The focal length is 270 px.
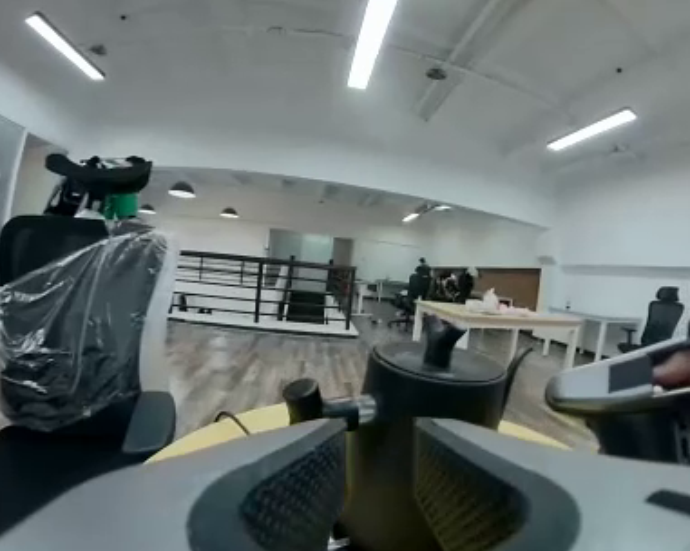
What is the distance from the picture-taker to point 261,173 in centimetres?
351.1

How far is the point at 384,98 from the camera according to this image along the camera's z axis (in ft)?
11.46

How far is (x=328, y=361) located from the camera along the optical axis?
2.66 metres

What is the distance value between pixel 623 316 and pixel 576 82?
310.2 cm

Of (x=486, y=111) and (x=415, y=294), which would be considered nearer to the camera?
(x=486, y=111)

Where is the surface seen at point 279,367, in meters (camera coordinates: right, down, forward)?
(-0.595, 0.818, 2.383)

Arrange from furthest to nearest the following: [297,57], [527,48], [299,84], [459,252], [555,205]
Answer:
[459,252] > [555,205] > [299,84] > [297,57] > [527,48]

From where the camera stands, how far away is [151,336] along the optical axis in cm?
64.7

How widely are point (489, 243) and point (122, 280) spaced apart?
6.05 metres

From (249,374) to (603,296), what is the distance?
182.82 inches

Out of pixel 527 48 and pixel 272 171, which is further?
pixel 272 171

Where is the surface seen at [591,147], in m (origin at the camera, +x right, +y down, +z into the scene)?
(3.503, -1.907, 2.849)

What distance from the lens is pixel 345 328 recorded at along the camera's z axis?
3.78 m

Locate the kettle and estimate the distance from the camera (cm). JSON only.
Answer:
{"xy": [428, 399], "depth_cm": 15.0}

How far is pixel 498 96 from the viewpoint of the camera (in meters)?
2.84

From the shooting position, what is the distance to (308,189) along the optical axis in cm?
502.4

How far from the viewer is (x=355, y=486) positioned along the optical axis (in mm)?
170

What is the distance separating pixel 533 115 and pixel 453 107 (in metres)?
1.11
